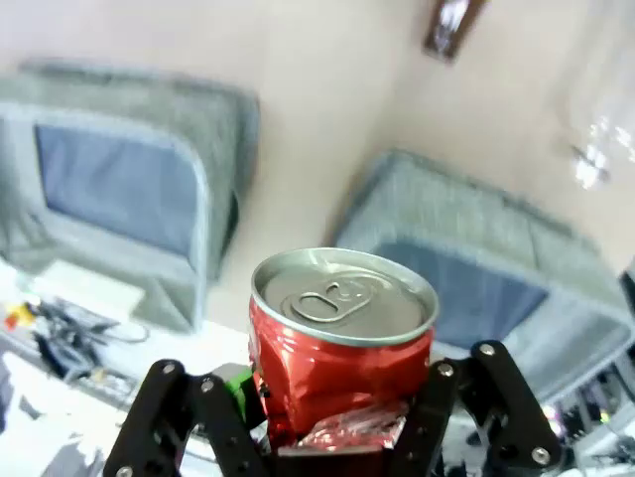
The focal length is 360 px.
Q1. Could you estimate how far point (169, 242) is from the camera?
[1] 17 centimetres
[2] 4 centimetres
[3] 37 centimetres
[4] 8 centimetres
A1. [3] 37 centimetres

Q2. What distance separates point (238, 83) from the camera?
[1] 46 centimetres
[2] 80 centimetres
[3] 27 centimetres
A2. [3] 27 centimetres

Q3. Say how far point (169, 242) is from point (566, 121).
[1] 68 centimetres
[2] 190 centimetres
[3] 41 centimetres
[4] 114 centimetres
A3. [3] 41 centimetres

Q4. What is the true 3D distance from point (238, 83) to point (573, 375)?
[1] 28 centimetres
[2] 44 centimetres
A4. [2] 44 centimetres

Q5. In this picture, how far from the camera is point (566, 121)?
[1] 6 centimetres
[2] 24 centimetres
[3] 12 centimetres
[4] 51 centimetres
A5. [2] 24 centimetres

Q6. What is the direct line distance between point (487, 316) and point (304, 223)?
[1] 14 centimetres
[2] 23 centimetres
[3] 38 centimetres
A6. [2] 23 centimetres

